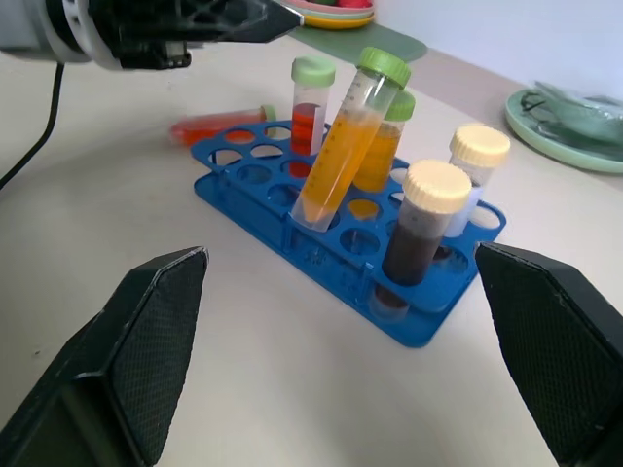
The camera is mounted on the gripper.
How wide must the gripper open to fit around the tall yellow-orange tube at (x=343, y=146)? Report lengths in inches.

1.1 in

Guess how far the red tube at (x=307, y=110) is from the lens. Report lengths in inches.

12.1 in

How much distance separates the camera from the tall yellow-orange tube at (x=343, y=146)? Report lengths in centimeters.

24.2 cm

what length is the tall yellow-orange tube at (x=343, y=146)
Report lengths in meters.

0.120 m

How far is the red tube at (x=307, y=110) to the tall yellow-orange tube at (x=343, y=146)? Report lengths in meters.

0.082 m

